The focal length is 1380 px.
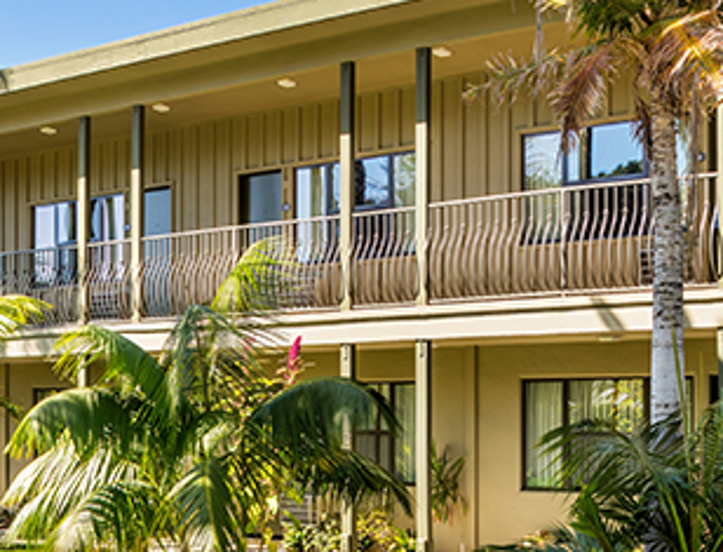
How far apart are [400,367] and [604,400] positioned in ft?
9.96

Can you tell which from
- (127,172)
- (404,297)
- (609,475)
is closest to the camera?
(609,475)

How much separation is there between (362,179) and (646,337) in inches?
194

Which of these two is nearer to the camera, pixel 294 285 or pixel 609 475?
pixel 609 475

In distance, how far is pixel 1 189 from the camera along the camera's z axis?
75.2ft

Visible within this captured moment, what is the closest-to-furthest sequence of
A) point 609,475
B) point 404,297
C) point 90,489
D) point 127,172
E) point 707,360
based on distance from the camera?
point 609,475
point 90,489
point 707,360
point 404,297
point 127,172

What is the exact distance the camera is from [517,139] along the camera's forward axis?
1571 centimetres

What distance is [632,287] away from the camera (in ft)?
43.1

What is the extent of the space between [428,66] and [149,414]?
4699mm

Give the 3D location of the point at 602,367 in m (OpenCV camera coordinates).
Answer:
(2.59, 0.98, 14.85)

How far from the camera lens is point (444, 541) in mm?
16080

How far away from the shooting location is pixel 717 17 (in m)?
9.13

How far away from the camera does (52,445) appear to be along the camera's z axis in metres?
11.5

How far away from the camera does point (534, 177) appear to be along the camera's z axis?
1558cm

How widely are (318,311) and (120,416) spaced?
383 cm

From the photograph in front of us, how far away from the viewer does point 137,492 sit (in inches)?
451

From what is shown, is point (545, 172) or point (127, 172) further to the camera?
point (127, 172)

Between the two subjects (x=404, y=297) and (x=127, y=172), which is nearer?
(x=404, y=297)

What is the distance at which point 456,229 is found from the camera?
580 inches

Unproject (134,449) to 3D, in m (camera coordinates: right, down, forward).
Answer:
(-1.85, 1.41, 11.62)

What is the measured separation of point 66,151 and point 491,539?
966 cm

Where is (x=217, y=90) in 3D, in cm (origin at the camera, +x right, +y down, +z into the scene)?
(-172, -221, 1648)

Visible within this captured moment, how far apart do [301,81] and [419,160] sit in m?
2.88
